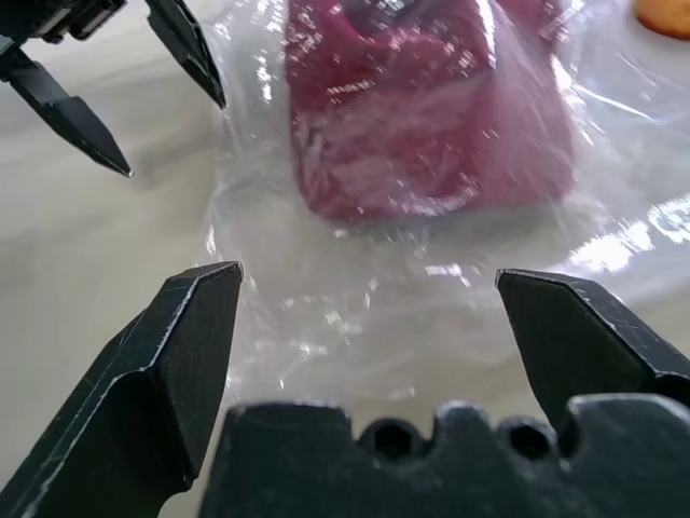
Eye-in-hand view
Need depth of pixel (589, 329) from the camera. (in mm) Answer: Roughly 70 millimetres.
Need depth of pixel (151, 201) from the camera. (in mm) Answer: Roughly 197 millimetres.
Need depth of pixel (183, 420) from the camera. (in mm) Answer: Roughly 64 millimetres.
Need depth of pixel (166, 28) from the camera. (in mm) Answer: Roughly 197 millimetres.
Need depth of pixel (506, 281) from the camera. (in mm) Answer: Roughly 100 millimetres.
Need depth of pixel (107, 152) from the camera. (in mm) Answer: Roughly 195 millimetres.
